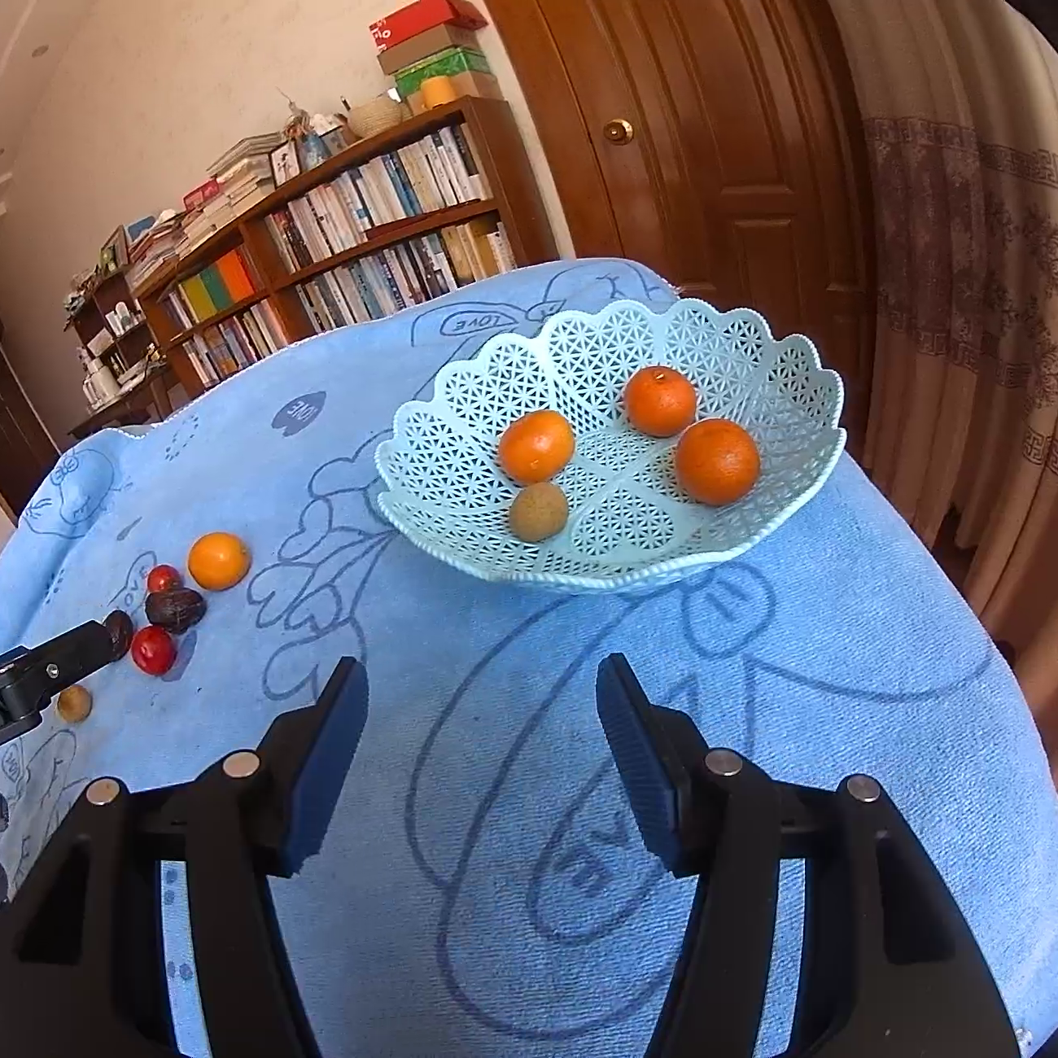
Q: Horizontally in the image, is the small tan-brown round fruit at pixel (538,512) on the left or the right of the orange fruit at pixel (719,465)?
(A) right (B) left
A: (B)
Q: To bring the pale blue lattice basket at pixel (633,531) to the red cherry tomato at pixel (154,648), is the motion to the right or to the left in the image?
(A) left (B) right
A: (A)
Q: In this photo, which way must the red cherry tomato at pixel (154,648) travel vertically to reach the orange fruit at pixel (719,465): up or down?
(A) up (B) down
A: (A)
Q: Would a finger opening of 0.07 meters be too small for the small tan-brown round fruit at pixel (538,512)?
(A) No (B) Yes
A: (A)
